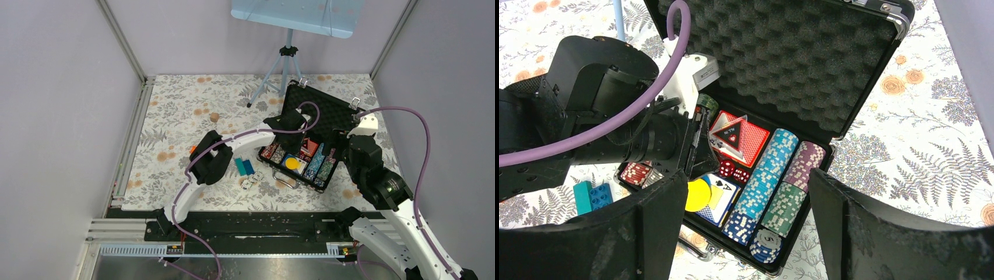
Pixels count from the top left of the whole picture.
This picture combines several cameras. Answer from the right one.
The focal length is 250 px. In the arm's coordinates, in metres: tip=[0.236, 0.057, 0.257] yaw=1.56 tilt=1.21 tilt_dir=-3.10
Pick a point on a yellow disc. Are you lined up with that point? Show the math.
Yellow disc: at (698, 195)
Going straight down, the gripper lands at: (770, 206)
Gap right in the picture ≈ -0.105 m
Gap up in the picture ≈ 0.016 m
Picture right, in the arm's axes = (cos(yaw), sin(yaw)) = (cos(1.56), sin(1.56)) = (0.011, 1.000)
Picture up, in the arm's axes = (-sin(yaw), cos(yaw)) = (-1.000, 0.011)
Move = gap right × picture right + gap up × picture up = -0.105 × (0.011, 1.000) + 0.016 × (-1.000, 0.011) = (-0.017, -0.105) m
New position = tip + move = (0.236, 0.057) + (-0.017, -0.105) = (0.219, -0.048) m
Distance to move = √((-0.017)² + (-0.105)²) = 0.106 m
Lined up (within 0.02 m)? 0.106 ≥ 0.02, so no
